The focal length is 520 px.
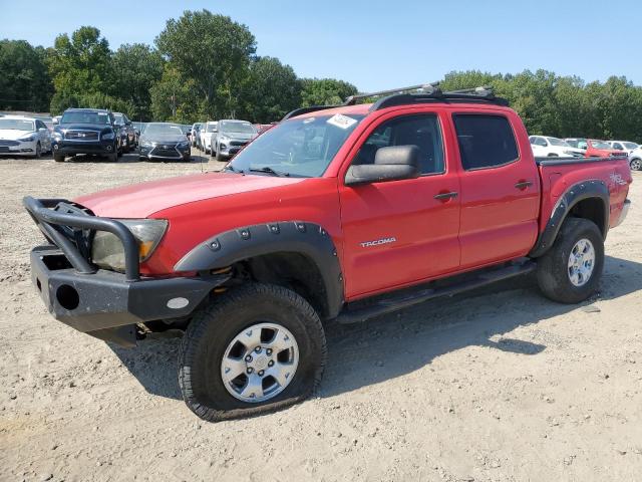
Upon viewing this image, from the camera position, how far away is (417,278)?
3.78 m

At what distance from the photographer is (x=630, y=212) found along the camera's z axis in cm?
1117

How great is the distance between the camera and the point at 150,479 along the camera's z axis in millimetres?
2510

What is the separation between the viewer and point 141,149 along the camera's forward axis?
1856 cm

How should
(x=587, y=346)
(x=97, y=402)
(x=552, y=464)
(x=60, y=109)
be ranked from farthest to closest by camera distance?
(x=60, y=109), (x=587, y=346), (x=97, y=402), (x=552, y=464)

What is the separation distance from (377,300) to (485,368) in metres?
0.88

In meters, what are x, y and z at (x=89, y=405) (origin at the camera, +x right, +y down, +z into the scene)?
(-1.39, 0.99, 3.15)

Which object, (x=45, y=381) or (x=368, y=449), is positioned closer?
(x=368, y=449)

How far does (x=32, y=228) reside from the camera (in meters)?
7.68

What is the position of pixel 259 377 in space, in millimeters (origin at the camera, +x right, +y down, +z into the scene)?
(-359, 790, 3041)

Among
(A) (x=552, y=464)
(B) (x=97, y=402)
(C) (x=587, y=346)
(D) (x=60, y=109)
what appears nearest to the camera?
(A) (x=552, y=464)

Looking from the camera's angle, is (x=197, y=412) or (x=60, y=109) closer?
(x=197, y=412)

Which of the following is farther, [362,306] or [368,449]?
[362,306]

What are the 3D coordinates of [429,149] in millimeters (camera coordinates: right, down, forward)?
(809, -682, 3885)

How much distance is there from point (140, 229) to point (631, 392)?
125 inches

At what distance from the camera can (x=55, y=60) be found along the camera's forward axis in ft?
238

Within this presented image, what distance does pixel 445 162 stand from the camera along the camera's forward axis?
3891mm

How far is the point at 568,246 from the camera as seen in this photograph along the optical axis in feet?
15.7

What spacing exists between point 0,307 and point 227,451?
2.98 m

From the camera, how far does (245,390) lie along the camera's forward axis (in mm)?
3006

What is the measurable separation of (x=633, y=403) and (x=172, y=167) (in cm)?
1626

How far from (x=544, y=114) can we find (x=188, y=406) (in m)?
62.4

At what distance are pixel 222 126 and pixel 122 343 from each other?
740 inches
